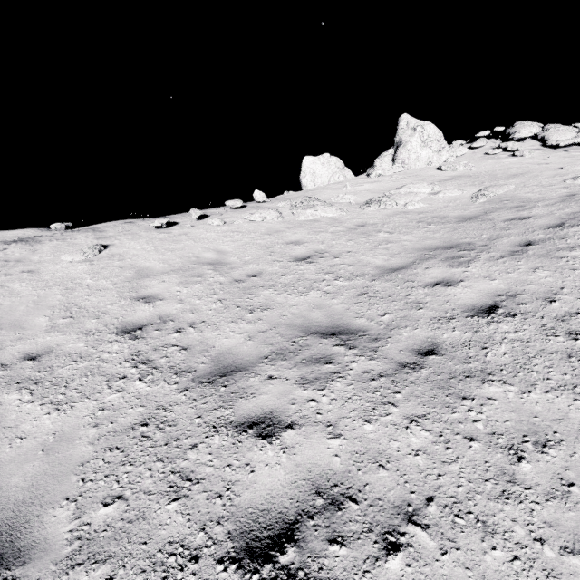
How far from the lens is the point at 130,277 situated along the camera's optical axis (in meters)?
6.99

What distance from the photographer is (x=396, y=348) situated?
13.0ft

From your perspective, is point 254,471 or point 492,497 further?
point 254,471

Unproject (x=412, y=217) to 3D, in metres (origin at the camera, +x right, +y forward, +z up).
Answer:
(3.89, 9.20, 2.28)

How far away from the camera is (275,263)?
732 cm

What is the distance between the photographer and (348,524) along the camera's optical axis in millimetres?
2137

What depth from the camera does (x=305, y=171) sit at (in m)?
19.2

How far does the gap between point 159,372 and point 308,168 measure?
58.5 feet

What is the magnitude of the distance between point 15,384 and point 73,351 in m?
0.80

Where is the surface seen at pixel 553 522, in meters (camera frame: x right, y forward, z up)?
(1.79, 1.97, -1.58)

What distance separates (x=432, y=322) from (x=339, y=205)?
26.7 ft

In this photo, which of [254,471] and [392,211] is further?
[392,211]

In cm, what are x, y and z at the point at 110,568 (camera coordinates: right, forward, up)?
(-130, 209, -201)

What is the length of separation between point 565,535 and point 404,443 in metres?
1.09

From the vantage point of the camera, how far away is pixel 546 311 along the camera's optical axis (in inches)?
159

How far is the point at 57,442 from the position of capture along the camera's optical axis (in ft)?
10.6

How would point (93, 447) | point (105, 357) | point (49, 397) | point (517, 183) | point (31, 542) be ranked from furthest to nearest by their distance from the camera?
point (517, 183)
point (105, 357)
point (49, 397)
point (93, 447)
point (31, 542)

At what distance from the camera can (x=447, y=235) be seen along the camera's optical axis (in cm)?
760

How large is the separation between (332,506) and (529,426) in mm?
1931

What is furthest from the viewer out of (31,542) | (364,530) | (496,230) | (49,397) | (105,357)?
(496,230)

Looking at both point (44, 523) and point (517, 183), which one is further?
point (517, 183)

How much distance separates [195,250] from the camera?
8383 mm

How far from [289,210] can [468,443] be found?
1001 cm
